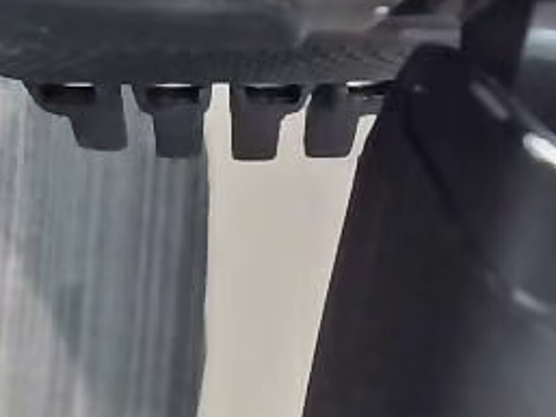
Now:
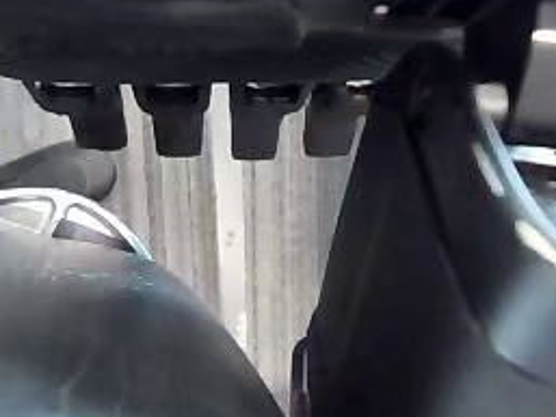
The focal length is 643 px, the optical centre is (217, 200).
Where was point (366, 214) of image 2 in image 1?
on the gripper
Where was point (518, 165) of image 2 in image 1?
moved
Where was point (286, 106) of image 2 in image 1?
on the gripper
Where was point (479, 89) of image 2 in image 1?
moved
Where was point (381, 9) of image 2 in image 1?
on the gripper
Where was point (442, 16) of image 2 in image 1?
on the gripper
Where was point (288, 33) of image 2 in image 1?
on the gripper
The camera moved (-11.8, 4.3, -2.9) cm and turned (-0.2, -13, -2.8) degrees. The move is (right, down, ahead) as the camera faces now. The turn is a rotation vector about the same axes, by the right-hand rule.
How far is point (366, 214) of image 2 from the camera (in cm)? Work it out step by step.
Same point in image 1: it moves with the camera, so can't triangulate
Depth ≈ 6.9 cm
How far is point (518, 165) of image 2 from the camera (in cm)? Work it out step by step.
Same point in image 1: it moved, so can't triangulate
Depth ≈ 5.4 cm
